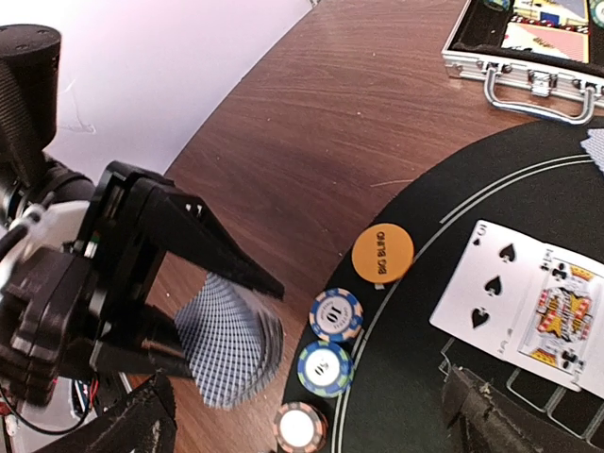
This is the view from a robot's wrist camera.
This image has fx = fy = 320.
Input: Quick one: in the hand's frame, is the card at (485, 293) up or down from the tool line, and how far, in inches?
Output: 1.2 down
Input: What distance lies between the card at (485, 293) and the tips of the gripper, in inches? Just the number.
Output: 6.0
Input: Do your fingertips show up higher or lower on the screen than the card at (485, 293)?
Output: lower
